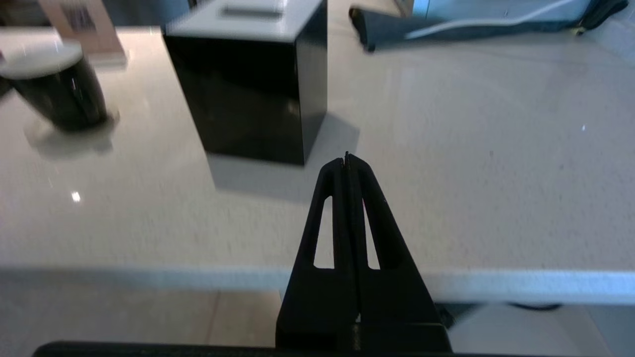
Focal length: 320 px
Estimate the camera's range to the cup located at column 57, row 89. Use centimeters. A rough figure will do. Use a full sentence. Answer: The cup located at column 57, row 89 sits 39 cm from the camera.
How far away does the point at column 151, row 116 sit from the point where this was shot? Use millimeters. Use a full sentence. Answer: In this image, the depth of the point at column 151, row 116 is roughly 441 mm.
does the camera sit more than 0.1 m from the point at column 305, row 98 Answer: yes
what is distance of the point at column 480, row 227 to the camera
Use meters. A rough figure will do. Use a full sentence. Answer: In this image, the depth of the point at column 480, row 227 is roughly 0.31 m.
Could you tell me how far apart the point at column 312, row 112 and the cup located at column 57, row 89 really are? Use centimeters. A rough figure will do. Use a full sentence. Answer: distance from the point at column 312, row 112 to the cup located at column 57, row 89 is roughly 32 cm
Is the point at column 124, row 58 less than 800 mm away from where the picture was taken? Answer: yes
